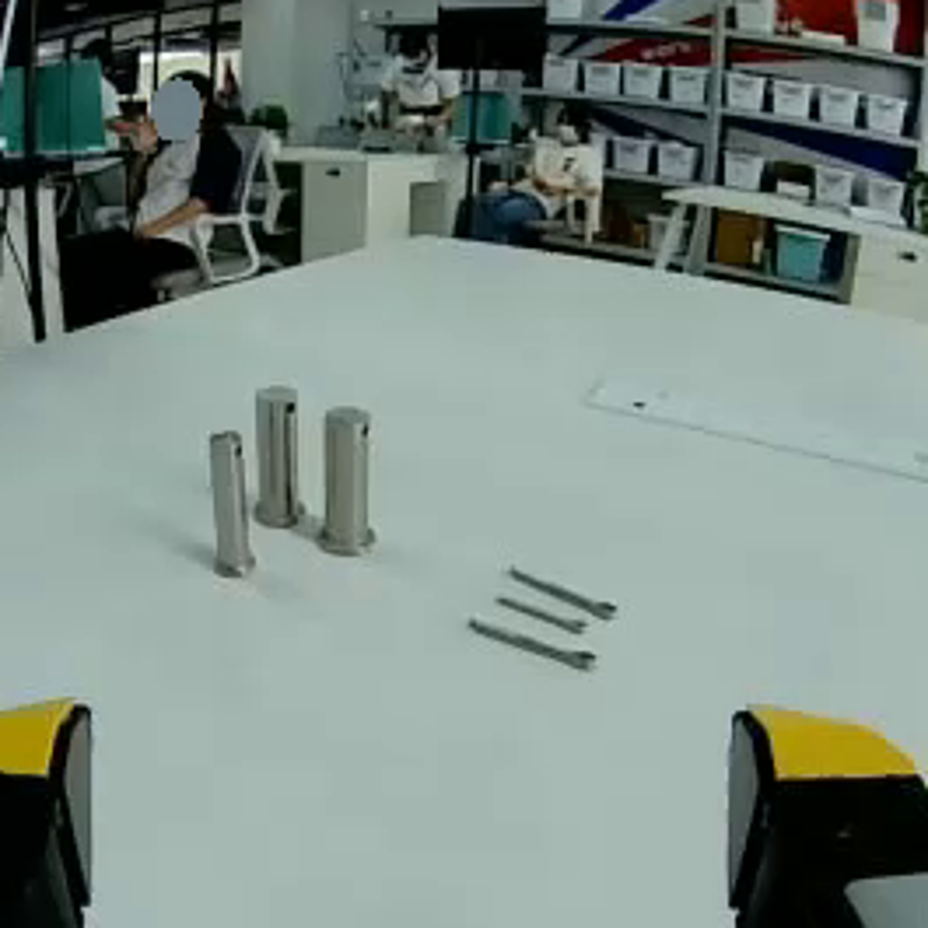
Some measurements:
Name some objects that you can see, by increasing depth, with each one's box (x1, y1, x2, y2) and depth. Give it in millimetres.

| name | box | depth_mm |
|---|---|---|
| white desk | [277, 147, 466, 263] | 3580 |
| white storage bin | [816, 84, 861, 126] | 3984 |
| white storage bin | [816, 165, 858, 207] | 4173 |
| white storage bin | [721, 147, 763, 193] | 4566 |
| white storage bin | [665, 67, 707, 105] | 4604 |

